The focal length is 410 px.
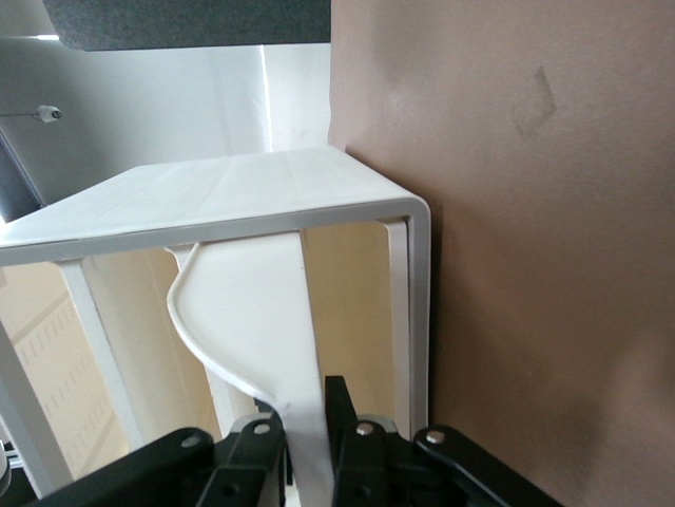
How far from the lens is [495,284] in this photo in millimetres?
202

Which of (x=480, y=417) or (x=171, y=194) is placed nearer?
(x=480, y=417)

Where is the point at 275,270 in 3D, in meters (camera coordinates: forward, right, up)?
(0.206, -0.033, -0.006)

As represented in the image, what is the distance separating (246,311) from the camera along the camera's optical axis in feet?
0.57

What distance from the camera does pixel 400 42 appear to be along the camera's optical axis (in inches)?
11.99

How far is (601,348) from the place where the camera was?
0.447ft

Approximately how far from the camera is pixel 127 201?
12.59 inches

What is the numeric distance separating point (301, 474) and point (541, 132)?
0.490 ft

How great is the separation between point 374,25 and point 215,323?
0.32m

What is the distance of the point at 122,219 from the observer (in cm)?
26.1

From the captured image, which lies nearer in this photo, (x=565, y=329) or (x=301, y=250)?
(x=565, y=329)

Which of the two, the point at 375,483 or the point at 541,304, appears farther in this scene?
the point at 541,304

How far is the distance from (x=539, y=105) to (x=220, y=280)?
158mm

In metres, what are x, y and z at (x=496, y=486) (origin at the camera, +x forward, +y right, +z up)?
(0.094, 0.036, -0.053)

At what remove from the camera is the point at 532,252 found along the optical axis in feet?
0.56

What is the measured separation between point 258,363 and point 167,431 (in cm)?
24.4

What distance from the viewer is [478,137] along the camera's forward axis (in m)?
0.20

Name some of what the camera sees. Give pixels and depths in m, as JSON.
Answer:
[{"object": "white panel", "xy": [254, 306], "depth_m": 0.177}]
